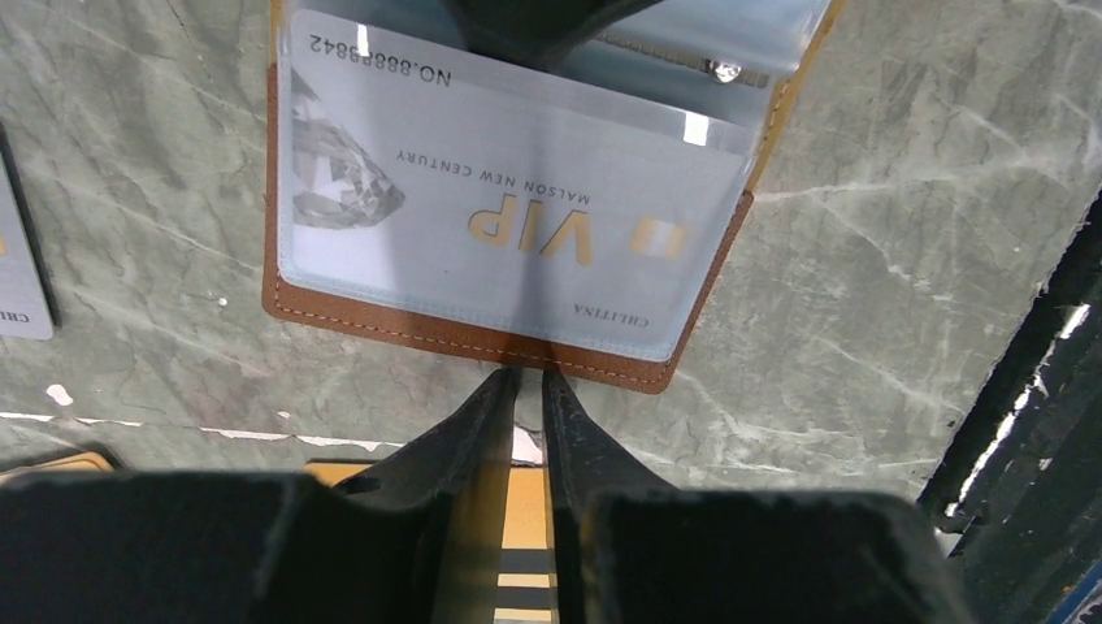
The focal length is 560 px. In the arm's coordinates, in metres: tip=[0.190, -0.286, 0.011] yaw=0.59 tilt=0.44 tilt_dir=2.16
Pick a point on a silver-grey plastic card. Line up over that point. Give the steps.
Silver-grey plastic card: at (520, 195)
Where the gripper would land: (526, 380)
Offset right in the picture ≈ 0.000 m
Offset up in the picture ≈ 0.053 m
Picture right, in the arm's axes = (cos(yaw), sin(yaw)) = (cos(0.59), sin(0.59)) = (0.831, 0.556)
Picture up, in the arm's axes = (-sin(yaw), cos(yaw)) = (-0.556, 0.831)
Move = offset right × picture right + offset up × picture up = 0.000 × (0.831, 0.556) + 0.053 × (-0.556, 0.831) = (-0.029, 0.044) m
Target = tip + move = (0.190, -0.286) + (-0.029, 0.044) = (0.161, -0.242) m
Distance to move = √((-0.029)² + 0.044²) = 0.053 m
Lined up before moving (within 0.02 m)? 0.053 ≥ 0.02, so no
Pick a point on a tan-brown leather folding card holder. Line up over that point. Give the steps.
Tan-brown leather folding card holder: at (391, 326)
Where the gripper would land: (526, 380)
Offset right in the picture ≈ -0.032 m
Offset up in the picture ≈ 0.018 m
Picture right, in the arm's axes = (cos(yaw), sin(yaw)) = (cos(0.59), sin(0.59)) = (0.831, 0.556)
Picture up, in the arm's axes = (-sin(yaw), cos(yaw)) = (-0.556, 0.831)
Move = offset right × picture right + offset up × picture up = -0.032 × (0.831, 0.556) + 0.018 × (-0.556, 0.831) = (-0.037, -0.003) m
Target = tip + move = (0.190, -0.286) + (-0.037, -0.003) = (0.153, -0.289) m
Distance to move = √((-0.037)² + (-0.003)²) = 0.037 m
Lined up before moving (within 0.02 m)? 0.037 ≥ 0.02, so no
